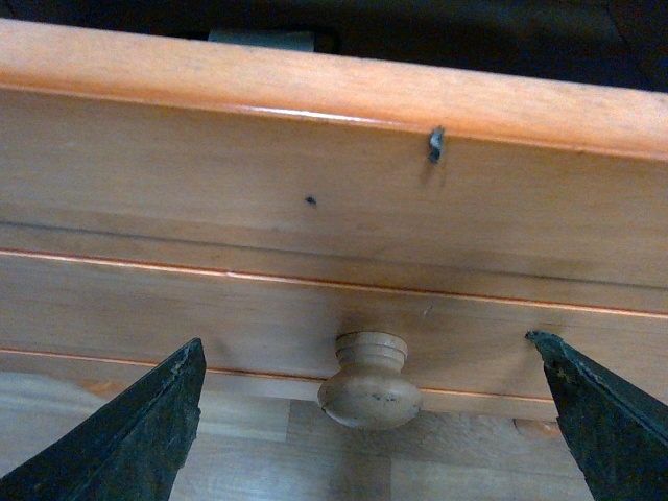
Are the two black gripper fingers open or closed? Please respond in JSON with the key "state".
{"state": "open"}
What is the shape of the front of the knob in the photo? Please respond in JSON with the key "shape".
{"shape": "round"}
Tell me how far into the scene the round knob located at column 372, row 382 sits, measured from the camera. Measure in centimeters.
9.1 cm
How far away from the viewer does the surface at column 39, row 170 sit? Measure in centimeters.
6.5 cm
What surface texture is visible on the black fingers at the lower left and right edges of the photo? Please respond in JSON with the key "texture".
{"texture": "ridged"}
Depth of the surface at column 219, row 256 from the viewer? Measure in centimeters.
8.1 cm
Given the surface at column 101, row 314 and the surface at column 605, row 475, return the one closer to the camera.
the surface at column 605, row 475
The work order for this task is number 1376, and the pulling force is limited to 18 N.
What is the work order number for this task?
Work order 1376
